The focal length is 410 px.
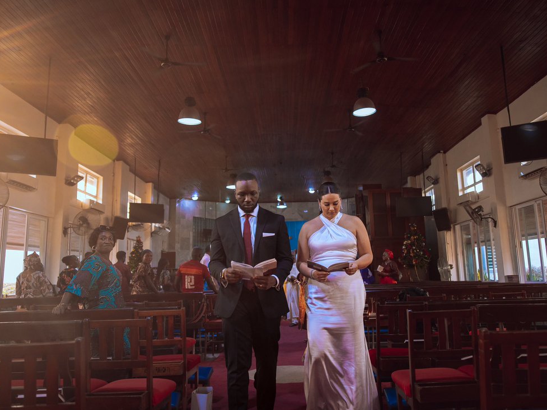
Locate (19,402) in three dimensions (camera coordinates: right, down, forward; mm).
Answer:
(-1086, 846, 1806)

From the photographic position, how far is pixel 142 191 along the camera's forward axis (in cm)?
1752

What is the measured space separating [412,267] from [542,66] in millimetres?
7455

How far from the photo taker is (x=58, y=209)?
10.7 m

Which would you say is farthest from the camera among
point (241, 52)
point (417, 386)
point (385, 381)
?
point (241, 52)

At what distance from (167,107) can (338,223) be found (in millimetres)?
7760

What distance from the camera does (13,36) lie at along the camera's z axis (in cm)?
676

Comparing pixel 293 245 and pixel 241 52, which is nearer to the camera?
pixel 241 52

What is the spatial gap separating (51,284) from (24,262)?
0.54 m

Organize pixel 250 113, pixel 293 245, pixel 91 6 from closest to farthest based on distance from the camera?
pixel 91 6 < pixel 250 113 < pixel 293 245

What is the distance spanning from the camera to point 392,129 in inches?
460

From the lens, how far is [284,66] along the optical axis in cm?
798

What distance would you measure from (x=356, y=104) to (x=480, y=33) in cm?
235

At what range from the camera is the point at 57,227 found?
10.6 meters

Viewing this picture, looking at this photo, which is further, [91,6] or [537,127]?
[537,127]

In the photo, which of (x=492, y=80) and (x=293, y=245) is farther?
(x=293, y=245)

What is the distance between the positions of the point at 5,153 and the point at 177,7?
4.10 m

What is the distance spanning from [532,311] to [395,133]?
34.5 ft

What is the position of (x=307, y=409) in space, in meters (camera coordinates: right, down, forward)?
(0.25, 1.46, 2.94)

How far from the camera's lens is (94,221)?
34.8 feet

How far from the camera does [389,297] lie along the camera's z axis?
16.9 ft

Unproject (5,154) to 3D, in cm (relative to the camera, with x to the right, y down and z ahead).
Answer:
(-472, -89, 745)

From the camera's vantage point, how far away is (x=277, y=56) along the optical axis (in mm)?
7570
